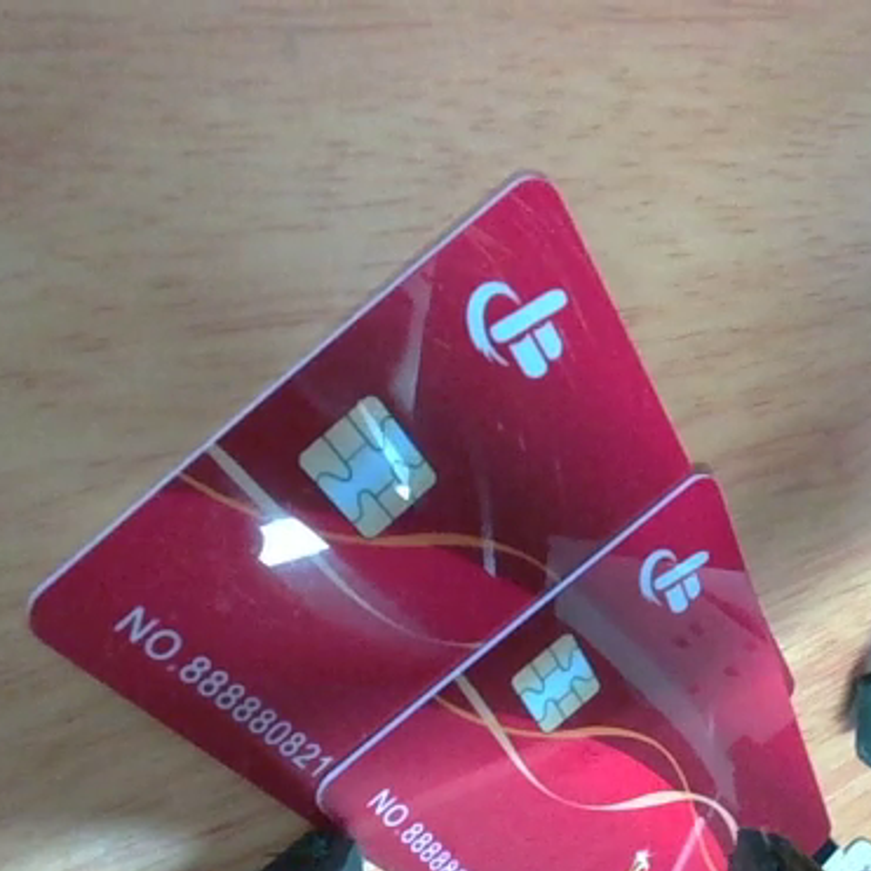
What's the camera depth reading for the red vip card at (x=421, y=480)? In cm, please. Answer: 8.1 cm
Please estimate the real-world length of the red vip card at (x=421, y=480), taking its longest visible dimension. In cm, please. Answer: 5.3 cm
